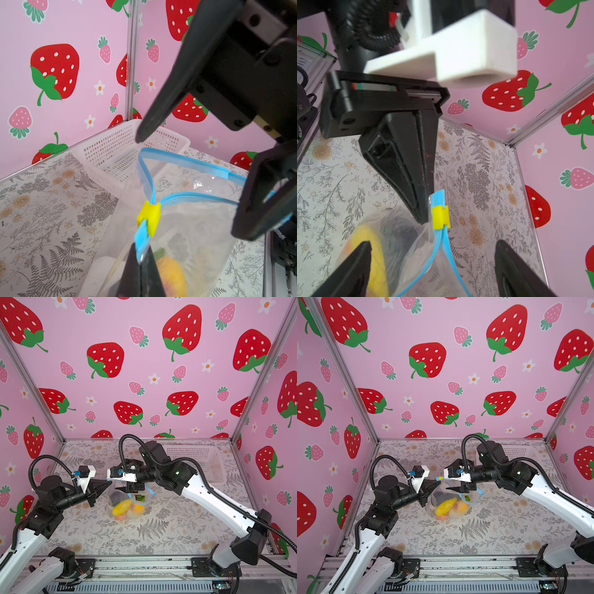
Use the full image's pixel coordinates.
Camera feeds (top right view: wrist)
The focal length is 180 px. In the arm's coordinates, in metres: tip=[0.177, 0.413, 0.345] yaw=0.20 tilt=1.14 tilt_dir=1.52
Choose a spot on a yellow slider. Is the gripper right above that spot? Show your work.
Yellow slider: at (440, 215)
Spot straight below the gripper: (350, 274)
Gap right in the picture ≈ 0.013 m
Gap up in the picture ≈ 0.023 m
Picture right, in the arm's axes = (cos(yaw), sin(yaw)) = (cos(0.20), sin(0.20)) = (0.980, 0.199)
Picture up, in the arm's axes = (-sin(yaw), cos(yaw)) = (-0.199, 0.980)
Move = gap right × picture right + gap up × picture up = 0.013 × (0.980, 0.199) + 0.023 × (-0.199, 0.980) = (0.008, 0.025) m
Target = tip + move = (0.177, 0.413) + (0.008, 0.025) = (0.185, 0.438) m
Distance to move = √(0.008² + 0.025²) = 0.026 m
Lined up (within 0.02 m)? 0.026 ≥ 0.02, so no
